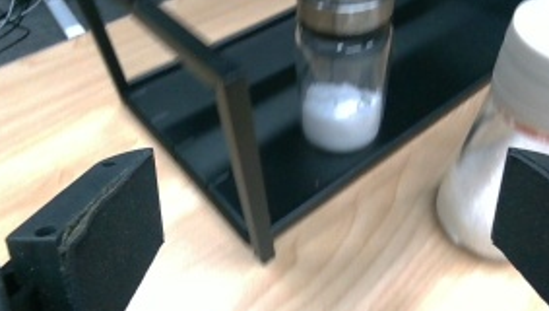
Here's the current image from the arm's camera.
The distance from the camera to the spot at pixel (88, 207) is 0.08 m.
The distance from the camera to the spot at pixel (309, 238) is 0.27 m.
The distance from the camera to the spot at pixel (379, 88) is 0.28 m.
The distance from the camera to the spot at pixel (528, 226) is 0.09 m.
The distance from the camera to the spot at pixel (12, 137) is 0.36 m.
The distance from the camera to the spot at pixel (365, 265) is 0.25 m.
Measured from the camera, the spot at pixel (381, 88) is 0.28 m away.
